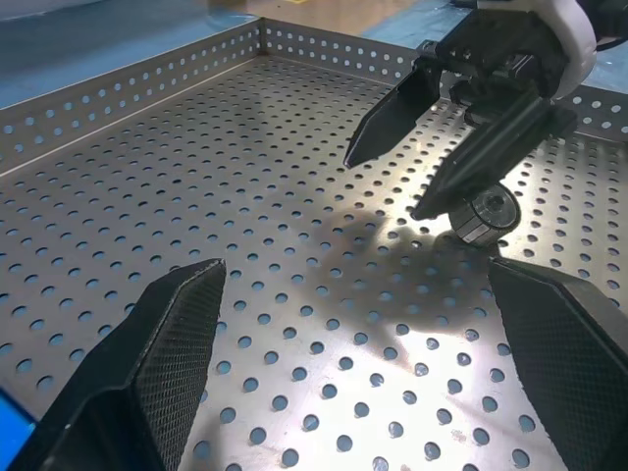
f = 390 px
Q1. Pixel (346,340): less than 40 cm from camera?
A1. Yep

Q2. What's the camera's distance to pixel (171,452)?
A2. 6.9 cm

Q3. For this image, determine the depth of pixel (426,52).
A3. 21.0 cm

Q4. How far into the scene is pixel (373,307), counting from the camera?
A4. 19.3 cm

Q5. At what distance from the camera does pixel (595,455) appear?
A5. 6.3 cm

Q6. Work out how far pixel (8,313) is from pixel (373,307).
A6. 18.1 cm

